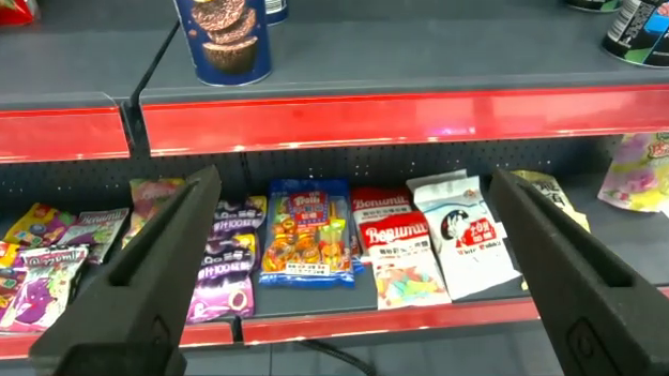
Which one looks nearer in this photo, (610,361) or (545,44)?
(610,361)

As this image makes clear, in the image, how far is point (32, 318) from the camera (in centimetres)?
56.2

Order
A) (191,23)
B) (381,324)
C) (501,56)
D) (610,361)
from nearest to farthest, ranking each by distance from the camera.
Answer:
1. (610,361)
2. (191,23)
3. (501,56)
4. (381,324)

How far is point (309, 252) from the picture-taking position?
625 millimetres

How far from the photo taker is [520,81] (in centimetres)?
29.2

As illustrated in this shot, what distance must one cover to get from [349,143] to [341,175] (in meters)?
0.462

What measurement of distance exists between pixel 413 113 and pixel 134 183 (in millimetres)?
652

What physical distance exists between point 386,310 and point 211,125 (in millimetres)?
440

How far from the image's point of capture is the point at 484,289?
0.613 m

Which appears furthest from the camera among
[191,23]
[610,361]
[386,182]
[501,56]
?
[386,182]

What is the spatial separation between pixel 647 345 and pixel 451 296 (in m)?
0.577

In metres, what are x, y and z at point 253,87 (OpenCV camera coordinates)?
(-0.065, -0.079, 0.281)

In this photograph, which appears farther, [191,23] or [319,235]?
[319,235]

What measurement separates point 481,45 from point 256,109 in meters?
0.222

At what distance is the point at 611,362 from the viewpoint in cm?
7.4

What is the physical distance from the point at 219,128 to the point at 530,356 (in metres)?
1.010

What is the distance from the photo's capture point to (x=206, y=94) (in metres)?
0.276

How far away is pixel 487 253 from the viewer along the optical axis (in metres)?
0.635

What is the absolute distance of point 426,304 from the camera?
59.4cm

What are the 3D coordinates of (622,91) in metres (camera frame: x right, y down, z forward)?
(0.238, -0.080, 0.297)

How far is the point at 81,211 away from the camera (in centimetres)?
73.7

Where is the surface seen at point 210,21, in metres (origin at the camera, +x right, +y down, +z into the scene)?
(-0.087, -0.116, 0.249)

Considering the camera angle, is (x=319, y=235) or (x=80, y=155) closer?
(x=80, y=155)
